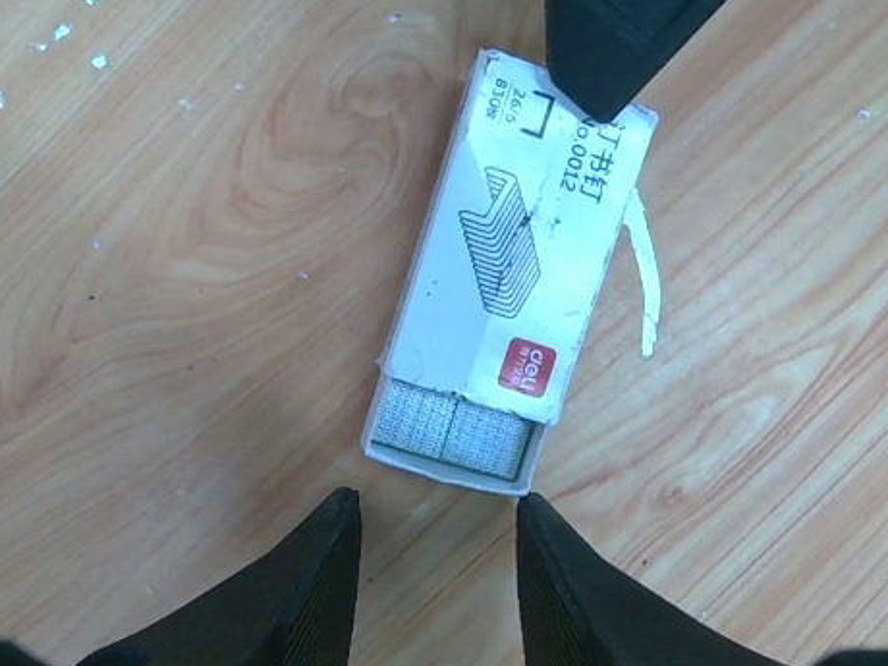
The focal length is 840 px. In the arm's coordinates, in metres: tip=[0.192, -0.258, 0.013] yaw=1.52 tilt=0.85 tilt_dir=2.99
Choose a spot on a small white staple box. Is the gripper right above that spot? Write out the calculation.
Small white staple box: at (516, 222)
Spot straight below the gripper: (432, 503)
Gap right in the picture ≈ 0.011 m
Gap up in the picture ≈ 0.049 m
Picture right, in the arm's axes = (cos(yaw), sin(yaw)) = (cos(1.52), sin(1.52)) = (0.051, 0.999)
Picture up, in the arm's axes = (-sin(yaw), cos(yaw)) = (-0.999, 0.051)
Move = gap right · picture right + gap up · picture up = 0.011 · (0.051, 0.999) + 0.049 · (-0.999, 0.051) = (-0.048, 0.013) m
Goal = tip + move = (0.192, -0.258) + (-0.048, 0.013) = (0.144, -0.245) m
Distance to move = √((-0.048)² + 0.013²) = 0.050 m
Lined up (within 0.02 m)? 0.050 ≥ 0.02, so no
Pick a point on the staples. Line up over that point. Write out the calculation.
Staples: at (450, 429)
Spot straight below the gripper: (432, 503)
Gap right in the picture ≈ 0.001 m
Gap up in the picture ≈ 0.014 m
Picture right, in the arm's axes = (cos(yaw), sin(yaw)) = (cos(1.52), sin(1.52)) = (0.051, 0.999)
Picture up, in the arm's axes = (-sin(yaw), cos(yaw)) = (-0.999, 0.051)
Move = gap right · picture right + gap up · picture up = 0.001 · (0.051, 0.999) + 0.014 · (-0.999, 0.051) = (-0.014, 0.002) m
Goal = tip + move = (0.192, -0.258) + (-0.014, 0.002) = (0.178, -0.256) m
Distance to move = √((-0.014)² + 0.002²) = 0.014 m
Lined up already (within 0.02 m)? 0.014 < 0.02, so yes
